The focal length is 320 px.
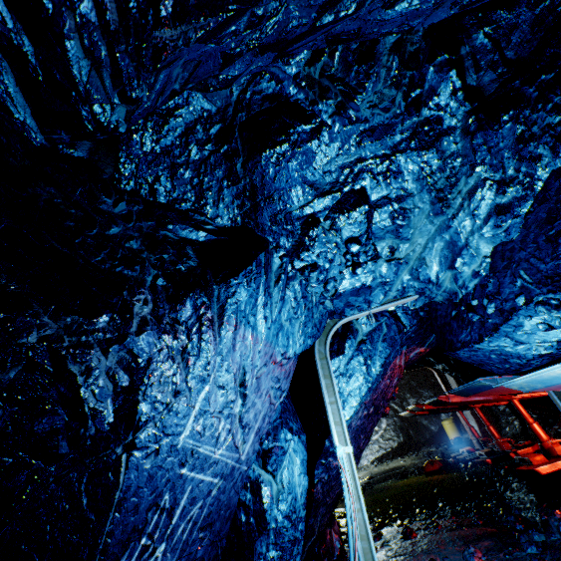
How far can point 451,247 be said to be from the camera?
155 inches

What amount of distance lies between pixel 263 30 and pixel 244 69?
330 millimetres

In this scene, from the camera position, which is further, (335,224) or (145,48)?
(335,224)

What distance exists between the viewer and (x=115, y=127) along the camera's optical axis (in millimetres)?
1380

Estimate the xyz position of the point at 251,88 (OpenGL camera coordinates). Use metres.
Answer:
(-0.22, 1.47, -2.50)

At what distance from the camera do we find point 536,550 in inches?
169

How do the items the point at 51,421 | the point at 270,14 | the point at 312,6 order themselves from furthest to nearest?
the point at 51,421 > the point at 312,6 > the point at 270,14

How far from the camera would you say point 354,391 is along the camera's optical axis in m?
4.59

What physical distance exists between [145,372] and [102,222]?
1.07 metres

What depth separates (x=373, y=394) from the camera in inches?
191

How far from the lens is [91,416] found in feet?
6.49

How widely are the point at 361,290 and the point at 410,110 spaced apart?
2.23 meters

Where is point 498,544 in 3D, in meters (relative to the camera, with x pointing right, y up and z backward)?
(3.43, -4.16, -4.83)

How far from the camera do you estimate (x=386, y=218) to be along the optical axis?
3605mm

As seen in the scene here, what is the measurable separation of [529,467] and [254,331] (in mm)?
8482

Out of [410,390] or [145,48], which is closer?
[145,48]

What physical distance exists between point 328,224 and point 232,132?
1343 mm

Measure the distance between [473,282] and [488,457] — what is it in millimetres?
9206

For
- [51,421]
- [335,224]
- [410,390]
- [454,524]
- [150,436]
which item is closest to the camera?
[51,421]

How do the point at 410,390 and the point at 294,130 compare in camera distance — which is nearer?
the point at 294,130

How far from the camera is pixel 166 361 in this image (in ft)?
7.78

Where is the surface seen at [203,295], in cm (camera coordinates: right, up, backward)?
(-62, -13, -261)

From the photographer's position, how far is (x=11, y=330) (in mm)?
1607
